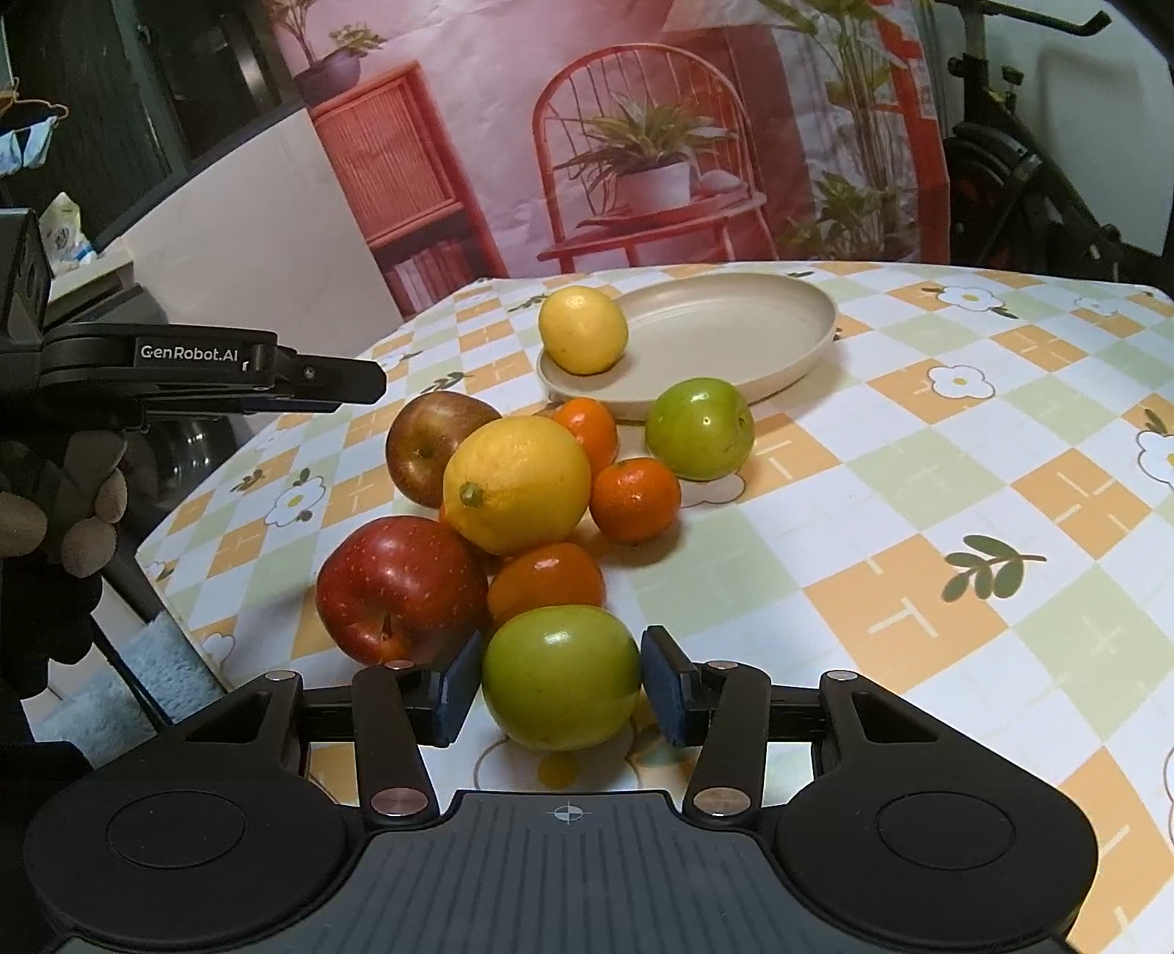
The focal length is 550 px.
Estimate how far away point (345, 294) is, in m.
1.17
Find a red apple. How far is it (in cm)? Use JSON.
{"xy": [399, 588], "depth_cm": 18.2}
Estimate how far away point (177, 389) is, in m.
0.14
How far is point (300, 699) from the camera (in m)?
0.08
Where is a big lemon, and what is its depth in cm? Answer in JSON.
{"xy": [518, 485], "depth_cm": 18.7}
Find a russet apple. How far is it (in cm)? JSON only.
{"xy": [425, 445], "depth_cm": 25.9}
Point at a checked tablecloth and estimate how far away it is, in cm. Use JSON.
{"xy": [917, 514], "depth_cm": 18.5}
